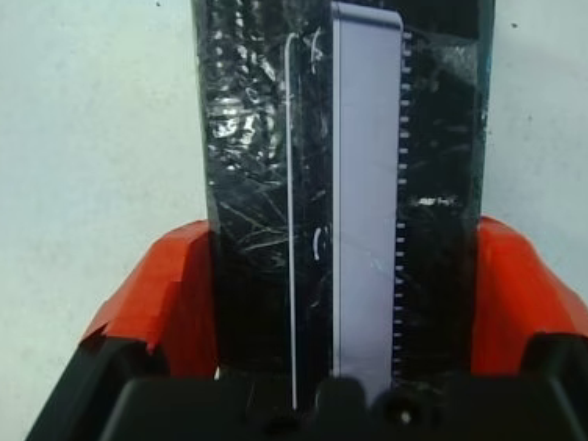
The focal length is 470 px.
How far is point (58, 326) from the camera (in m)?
0.15
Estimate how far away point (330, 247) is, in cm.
10.7
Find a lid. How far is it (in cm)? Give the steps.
Pixel: (340, 118)
Edges: (206, 159), (482, 165)
Size in pixels = sqrt((482 - 206)^2 + (165 - 159)^2) = 276 px
True size: about 6.2 cm
Depth = focal length * true size / size in pixels = 470 * 6.2 / 276 = 10.6 cm
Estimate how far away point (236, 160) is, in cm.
10.5
